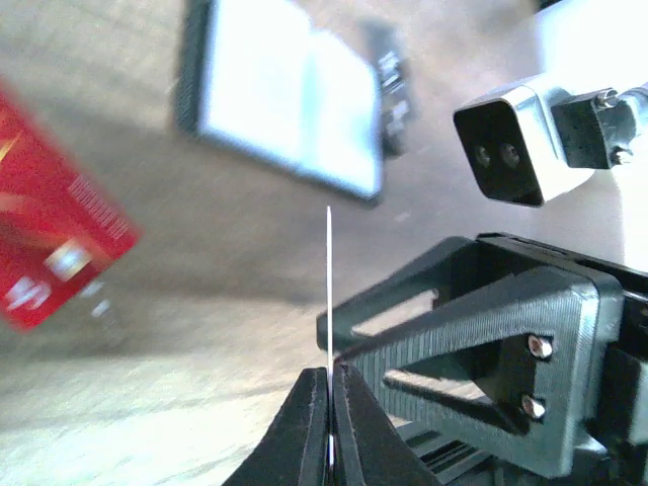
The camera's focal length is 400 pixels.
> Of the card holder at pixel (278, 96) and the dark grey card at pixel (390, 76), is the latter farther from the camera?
yes
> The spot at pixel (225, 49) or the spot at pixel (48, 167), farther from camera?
the spot at pixel (225, 49)
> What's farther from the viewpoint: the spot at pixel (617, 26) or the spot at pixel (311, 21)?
the spot at pixel (617, 26)
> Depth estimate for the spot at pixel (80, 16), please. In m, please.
~0.170 metres
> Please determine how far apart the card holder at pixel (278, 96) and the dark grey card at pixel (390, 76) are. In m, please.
~0.153 metres
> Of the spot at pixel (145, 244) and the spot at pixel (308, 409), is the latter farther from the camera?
no
